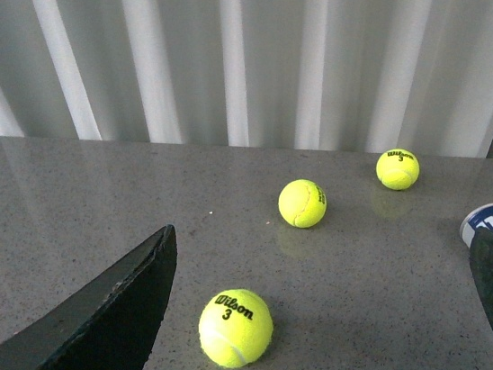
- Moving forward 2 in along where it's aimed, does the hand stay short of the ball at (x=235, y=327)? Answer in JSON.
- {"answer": true}
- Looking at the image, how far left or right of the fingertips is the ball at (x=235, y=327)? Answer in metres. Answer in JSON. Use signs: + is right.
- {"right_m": -0.054}
